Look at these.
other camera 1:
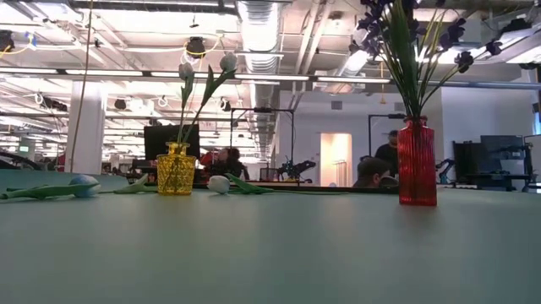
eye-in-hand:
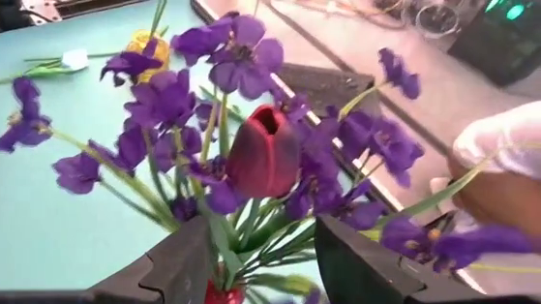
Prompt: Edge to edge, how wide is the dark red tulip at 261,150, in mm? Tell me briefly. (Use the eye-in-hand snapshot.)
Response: 32 millimeters, roughly.

